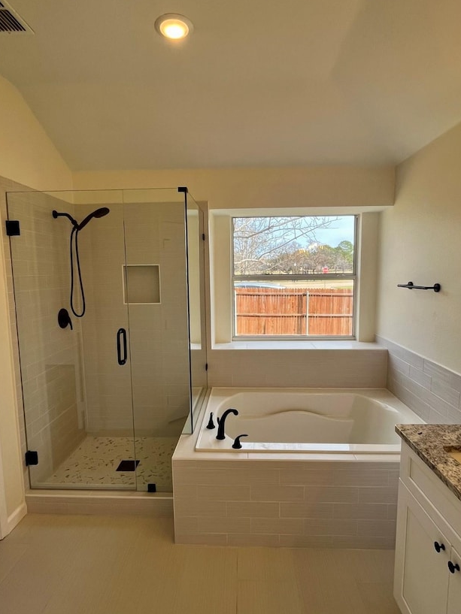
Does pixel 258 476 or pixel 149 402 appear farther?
pixel 149 402

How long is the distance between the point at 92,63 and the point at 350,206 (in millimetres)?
2000

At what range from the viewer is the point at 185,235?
7.78 feet

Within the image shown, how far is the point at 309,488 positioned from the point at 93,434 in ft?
6.62

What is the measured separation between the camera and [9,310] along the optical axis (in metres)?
2.03

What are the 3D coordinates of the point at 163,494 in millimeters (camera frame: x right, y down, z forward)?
(-433, 1210, 2090)

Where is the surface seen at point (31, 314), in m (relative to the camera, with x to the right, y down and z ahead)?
(-1.39, 0.05, 2.27)

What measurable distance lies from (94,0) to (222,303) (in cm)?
218

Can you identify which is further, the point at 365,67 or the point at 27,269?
the point at 27,269

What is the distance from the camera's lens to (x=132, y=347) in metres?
2.83

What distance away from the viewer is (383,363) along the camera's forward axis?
109 inches

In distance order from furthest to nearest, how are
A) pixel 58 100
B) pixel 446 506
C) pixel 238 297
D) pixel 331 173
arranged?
pixel 238 297, pixel 331 173, pixel 58 100, pixel 446 506

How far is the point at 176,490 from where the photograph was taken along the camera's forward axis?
1.82m

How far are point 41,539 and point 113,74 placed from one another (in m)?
2.74

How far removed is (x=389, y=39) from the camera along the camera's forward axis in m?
1.59

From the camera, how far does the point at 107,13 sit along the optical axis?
1547mm

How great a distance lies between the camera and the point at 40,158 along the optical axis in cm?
229

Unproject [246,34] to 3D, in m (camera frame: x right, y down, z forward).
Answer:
(0.08, -1.37, 1.64)

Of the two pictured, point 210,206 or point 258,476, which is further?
point 210,206

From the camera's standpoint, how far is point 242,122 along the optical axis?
2234mm

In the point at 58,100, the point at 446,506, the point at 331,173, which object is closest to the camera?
the point at 446,506

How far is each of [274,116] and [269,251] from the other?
1.21 metres

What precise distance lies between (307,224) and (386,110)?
116 centimetres
